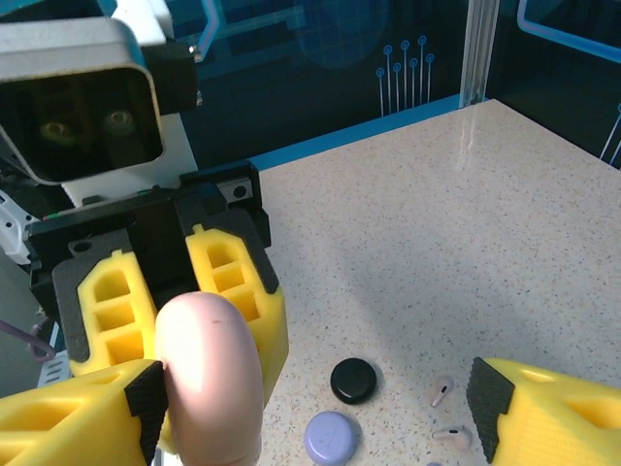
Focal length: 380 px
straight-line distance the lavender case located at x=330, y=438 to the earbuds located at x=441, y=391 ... 120 mm.
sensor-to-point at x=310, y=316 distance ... 478 mm.
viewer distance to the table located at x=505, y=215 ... 551 mm.
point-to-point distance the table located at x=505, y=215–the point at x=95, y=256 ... 553 mm.
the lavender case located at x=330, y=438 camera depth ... 355 mm.
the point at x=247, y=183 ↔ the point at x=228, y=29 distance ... 581 mm.
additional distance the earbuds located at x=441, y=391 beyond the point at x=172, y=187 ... 208 mm.
